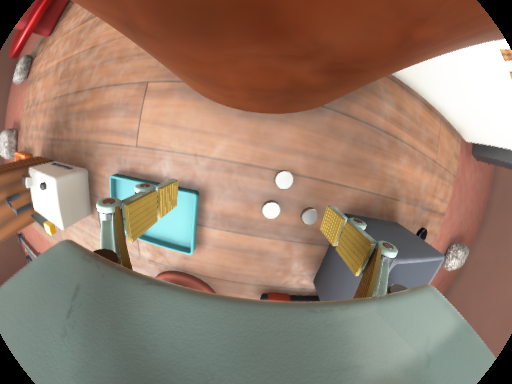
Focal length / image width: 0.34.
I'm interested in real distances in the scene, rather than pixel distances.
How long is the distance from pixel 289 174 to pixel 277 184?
2.8cm

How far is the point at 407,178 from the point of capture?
1.071 feet

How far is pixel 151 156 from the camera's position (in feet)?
1.014

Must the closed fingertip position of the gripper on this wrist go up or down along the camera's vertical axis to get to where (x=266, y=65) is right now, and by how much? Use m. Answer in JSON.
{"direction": "up", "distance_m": 0.105}

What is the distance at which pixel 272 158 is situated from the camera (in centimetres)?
31.5

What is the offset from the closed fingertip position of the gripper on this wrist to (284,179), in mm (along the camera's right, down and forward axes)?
(56, -39, 116)

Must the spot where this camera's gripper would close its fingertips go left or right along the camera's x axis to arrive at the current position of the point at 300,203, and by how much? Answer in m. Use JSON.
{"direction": "right", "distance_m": 0.092}

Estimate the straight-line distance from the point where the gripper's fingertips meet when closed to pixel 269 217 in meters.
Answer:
0.142

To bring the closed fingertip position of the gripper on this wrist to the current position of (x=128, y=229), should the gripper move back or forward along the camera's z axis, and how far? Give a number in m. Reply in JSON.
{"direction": "back", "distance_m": 0.094}

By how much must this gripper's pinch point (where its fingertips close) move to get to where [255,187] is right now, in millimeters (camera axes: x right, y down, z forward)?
(4, -24, 129)

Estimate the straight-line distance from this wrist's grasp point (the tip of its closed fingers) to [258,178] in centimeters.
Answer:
13.2

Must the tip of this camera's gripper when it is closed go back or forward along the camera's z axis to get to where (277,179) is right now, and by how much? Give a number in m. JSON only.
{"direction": "forward", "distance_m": 0.116}

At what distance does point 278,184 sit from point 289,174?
27 millimetres

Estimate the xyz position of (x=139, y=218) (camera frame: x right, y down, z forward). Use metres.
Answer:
(-0.093, 0.021, 0.118)

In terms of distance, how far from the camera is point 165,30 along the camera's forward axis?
0.201ft

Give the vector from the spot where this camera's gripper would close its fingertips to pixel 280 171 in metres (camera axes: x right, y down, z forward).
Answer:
(0.049, -0.053, 0.114)

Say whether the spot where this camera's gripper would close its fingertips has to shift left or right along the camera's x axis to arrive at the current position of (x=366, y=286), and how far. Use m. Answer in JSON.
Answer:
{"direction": "right", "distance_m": 0.060}

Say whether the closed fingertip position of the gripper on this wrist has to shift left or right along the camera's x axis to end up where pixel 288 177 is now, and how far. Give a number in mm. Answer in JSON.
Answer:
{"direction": "right", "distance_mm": 63}

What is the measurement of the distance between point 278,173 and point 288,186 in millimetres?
30

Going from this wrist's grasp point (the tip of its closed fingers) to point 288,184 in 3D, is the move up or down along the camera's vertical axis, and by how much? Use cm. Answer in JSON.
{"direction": "up", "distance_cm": 3.0}
